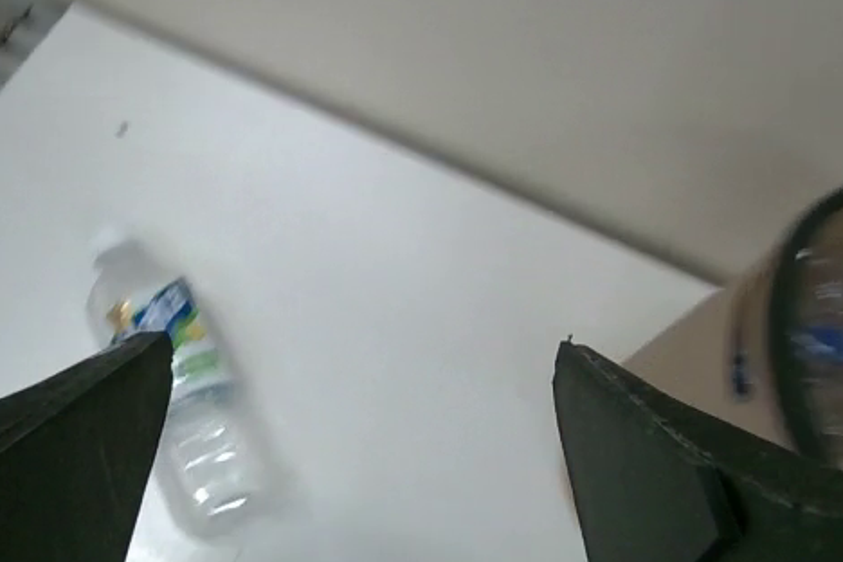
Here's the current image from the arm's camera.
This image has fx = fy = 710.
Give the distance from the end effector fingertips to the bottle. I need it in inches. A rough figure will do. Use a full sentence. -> The Euclidean distance from the gripper fingertips to the bottle is 13 inches.
